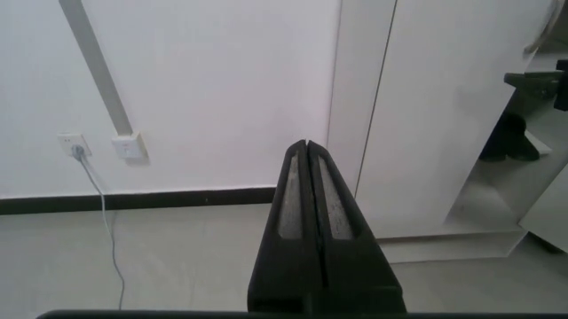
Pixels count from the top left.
The distance from the camera to the spot at (321,70) exceeds that to the spot at (495,25) by 23.9 cm.
The estimated depth of the spot at (458,184) from the camera is 51.8 cm.
From the lens, the spot at (204,43) is about 54.2 cm away.
The range from the camera to the spot at (191,235) is 71.6 cm.
Straight-line distance, the spot at (321,70) to the spot at (145,276): 59.1 cm.
The spot at (86,162) and the spot at (204,43) are 40.5 cm apart.
